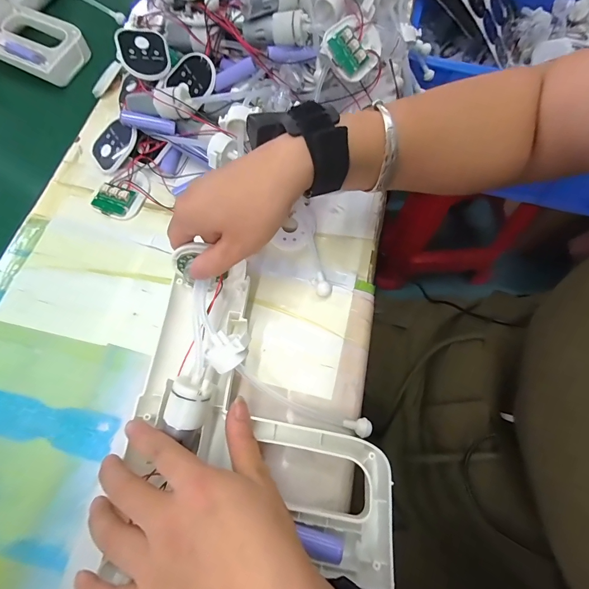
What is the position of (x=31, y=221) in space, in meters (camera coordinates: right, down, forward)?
(-0.260, -0.073, 0.329)

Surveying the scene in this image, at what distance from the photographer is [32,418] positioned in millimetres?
262

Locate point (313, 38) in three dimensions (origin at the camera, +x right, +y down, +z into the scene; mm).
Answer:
(20, -260, 337)

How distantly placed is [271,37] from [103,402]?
0.364 m

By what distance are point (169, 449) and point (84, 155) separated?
0.322 m

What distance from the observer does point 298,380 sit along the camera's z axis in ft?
0.894

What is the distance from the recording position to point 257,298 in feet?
0.980

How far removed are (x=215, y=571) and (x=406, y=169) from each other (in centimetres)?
27.7

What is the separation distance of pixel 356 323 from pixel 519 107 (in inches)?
7.64

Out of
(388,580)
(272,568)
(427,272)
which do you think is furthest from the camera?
(427,272)

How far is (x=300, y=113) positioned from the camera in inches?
8.22

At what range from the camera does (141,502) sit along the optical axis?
0.625 ft

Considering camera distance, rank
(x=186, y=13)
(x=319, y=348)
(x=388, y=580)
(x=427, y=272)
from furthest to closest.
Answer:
(x=427, y=272) → (x=186, y=13) → (x=319, y=348) → (x=388, y=580)

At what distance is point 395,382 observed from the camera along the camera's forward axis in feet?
1.493

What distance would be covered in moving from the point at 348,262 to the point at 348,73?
176 millimetres

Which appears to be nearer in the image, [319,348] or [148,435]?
[148,435]

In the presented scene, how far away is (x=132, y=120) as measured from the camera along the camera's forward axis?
319 millimetres

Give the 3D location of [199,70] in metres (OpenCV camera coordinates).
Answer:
(-0.097, -0.229, 0.340)

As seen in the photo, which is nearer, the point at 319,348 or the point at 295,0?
the point at 319,348

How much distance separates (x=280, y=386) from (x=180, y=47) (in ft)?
1.208

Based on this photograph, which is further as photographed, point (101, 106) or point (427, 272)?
point (427, 272)

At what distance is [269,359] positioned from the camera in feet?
0.917

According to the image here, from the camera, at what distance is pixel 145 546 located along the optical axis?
178 millimetres
